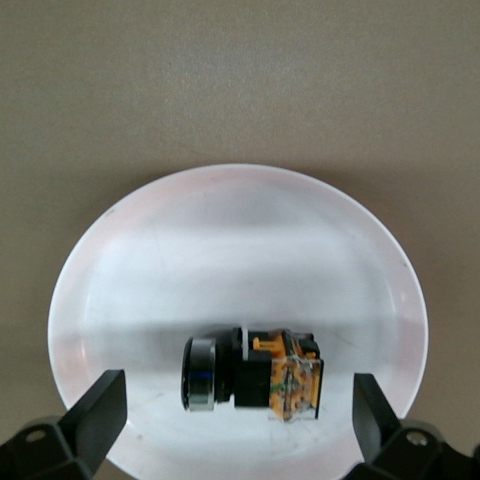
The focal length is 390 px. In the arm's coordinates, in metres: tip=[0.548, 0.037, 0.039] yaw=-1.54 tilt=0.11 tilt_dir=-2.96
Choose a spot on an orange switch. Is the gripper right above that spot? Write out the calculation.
Orange switch: at (251, 375)
Where the gripper would land: (244, 362)
Error right in the image ≈ 0.004 m
Error up in the image ≈ -0.007 m
Image right, in the arm's axes = (cos(yaw), sin(yaw)) = (cos(-1.54), sin(-1.54)) = (0.031, -1.000)
Image up, in the arm's axes = (-sin(yaw), cos(yaw)) = (1.000, 0.031)
Move = error right * image right + error up * image up = 0.004 * (0.031, -1.000) + (-0.007) * (1.000, 0.031) = (-0.007, -0.004) m
Target = tip + move = (0.548, 0.037) + (-0.007, -0.004) = (0.541, 0.033) m
Distance to move = sqrt((-0.007)^2 + (-0.004)^2) = 0.008 m
Lined up (within 0.02 m)? 0.008 < 0.02, so yes
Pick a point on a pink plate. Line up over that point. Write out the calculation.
Pink plate: at (236, 240)
Where the gripper would land: (244, 362)
Error right in the image ≈ -0.002 m
Error up in the image ≈ 0.053 m
Image right, in the arm's axes = (cos(yaw), sin(yaw)) = (cos(-1.54), sin(-1.54)) = (0.031, -1.000)
Image up, in the arm's axes = (-sin(yaw), cos(yaw)) = (1.000, 0.031)
Move = error right * image right + error up * image up = -0.002 * (0.031, -1.000) + 0.053 * (1.000, 0.031) = (0.053, 0.004) m
Target = tip + move = (0.548, 0.037) + (0.053, 0.004) = (0.601, 0.041) m
Distance to move = sqrt(0.053^2 + 0.004^2) = 0.053 m
Already lined up (within 0.02 m)? 0.053 >= 0.02, so no
